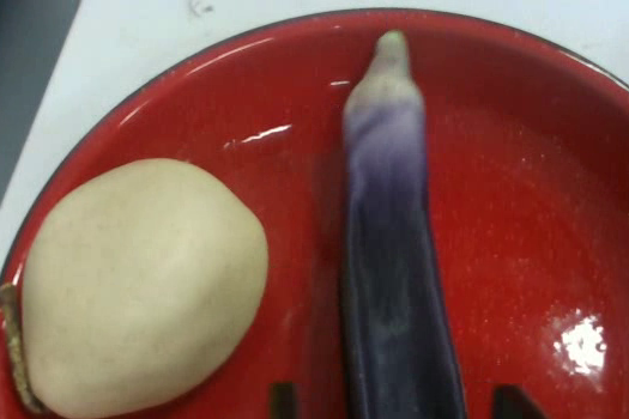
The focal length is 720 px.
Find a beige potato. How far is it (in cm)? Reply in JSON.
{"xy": [137, 289], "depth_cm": 20.7}
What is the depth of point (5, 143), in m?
0.320
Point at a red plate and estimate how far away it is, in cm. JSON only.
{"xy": [526, 157], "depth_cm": 26.4}
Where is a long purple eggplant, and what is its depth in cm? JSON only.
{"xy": [399, 301], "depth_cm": 22.3}
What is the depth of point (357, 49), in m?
0.276
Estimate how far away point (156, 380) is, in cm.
21.8
